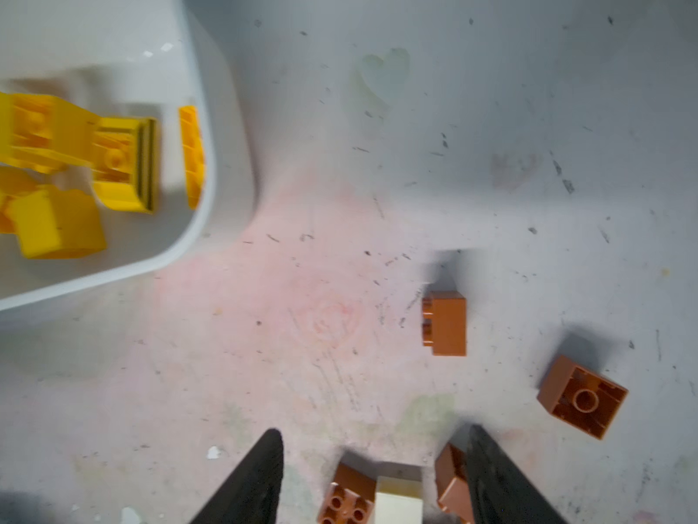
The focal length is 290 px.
Operator: How far does the camera sit from point (336,359)? Spell it out.
Robot: twenty-one centimetres
Operator: In this picture, how far from the camera is point (651,173)? Spell it out.
Robot: seventeen centimetres
Operator: Say whether point (196,232) is located less than 10 centimetres from the camera that shot this.
Robot: no
Operator: Depth estimate for point (29,444), please. Spell it out.
Robot: twenty-seven centimetres
Operator: How far is point (432,48) to point (196,232)? Spell it out.
Robot: eighteen centimetres
Operator: Tell me which of point (562,98) and point (346,436) sits nearer to the lens.
Robot: point (562,98)
